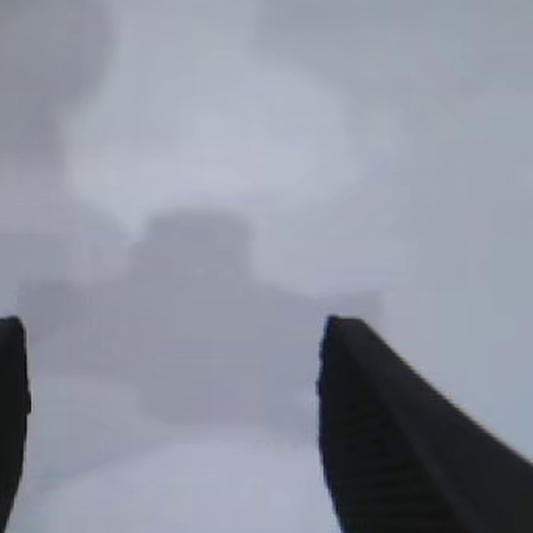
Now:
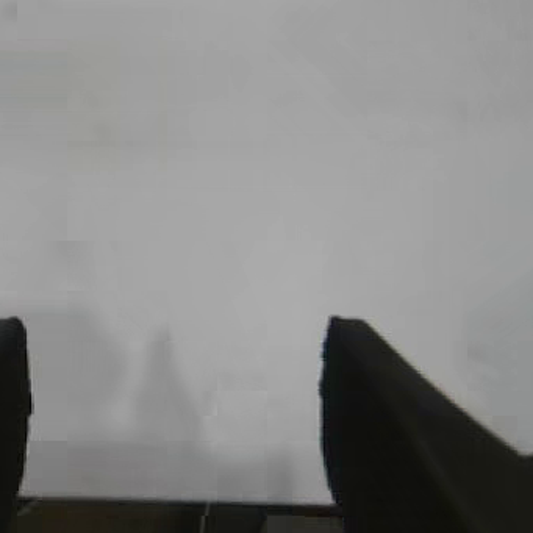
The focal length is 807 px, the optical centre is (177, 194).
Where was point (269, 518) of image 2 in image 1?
out of view
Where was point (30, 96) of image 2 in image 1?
out of view
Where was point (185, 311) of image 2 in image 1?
out of view
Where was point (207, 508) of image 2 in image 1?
out of view
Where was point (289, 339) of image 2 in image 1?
out of view
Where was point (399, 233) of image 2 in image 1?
out of view
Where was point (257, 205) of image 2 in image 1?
out of view
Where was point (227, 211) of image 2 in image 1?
out of view
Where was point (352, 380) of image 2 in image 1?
on the gripper
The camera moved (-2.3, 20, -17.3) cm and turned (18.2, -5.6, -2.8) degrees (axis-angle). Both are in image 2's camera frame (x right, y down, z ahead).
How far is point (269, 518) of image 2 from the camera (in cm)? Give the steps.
Same point in image 1: out of view, so can't triangulate
Depth by eye: about 28.6 cm
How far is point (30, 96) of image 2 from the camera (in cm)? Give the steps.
Same point in image 1: out of view, so can't triangulate
Depth by eye: about 32.1 cm
